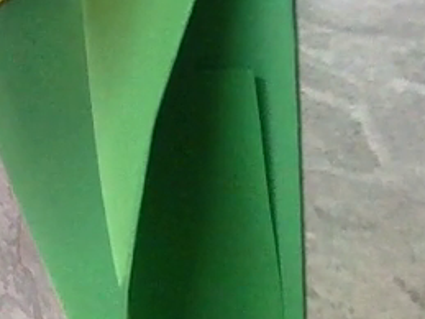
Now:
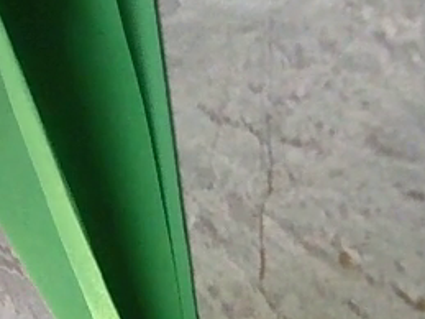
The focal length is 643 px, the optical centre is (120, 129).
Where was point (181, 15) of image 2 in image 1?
[379, 176]
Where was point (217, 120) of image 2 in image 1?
[420, 303]
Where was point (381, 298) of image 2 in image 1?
out of view
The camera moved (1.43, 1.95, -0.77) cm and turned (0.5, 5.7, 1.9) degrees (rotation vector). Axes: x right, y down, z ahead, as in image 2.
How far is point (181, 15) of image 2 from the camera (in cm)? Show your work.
Match in image 1: (379, 176)
Lens distortion: small
With the camera's turn undone = (379, 176) rotated by (-0.5, -5.7, -1.9) degrees = (309, 173)
Parallax in y = 173 - 15 = 158 px
Pixels from centre = 173 - 129 = 44 px
Depth = (focal length * move down - pixels from centre * move ahead) / parallax = (643 * 1.95 - 44 * (-0.77)) / 158 = (1253.85 - (-33.88)) / 158 = 1287.73 / 158 = 8.2 cm
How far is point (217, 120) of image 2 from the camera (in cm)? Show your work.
Match in image 1: (420, 303)
Lens distortion: small
With the camera's turn undone = (420, 303) rotated by (-0.5, -5.7, -1.9) degrees = (351, 293)
Parallax in y = 293 - 120 = 173 px
Pixels from centre = 293 - 129 = 164 px
Depth = (focal length * move down - pixels from centre * move ahead) / parallax = (643 * 1.95 - 164 * (-0.77)) / 173 = (1253.85 - (-126.28)) / 173 = 1380.13 / 173 = 8.0 cm
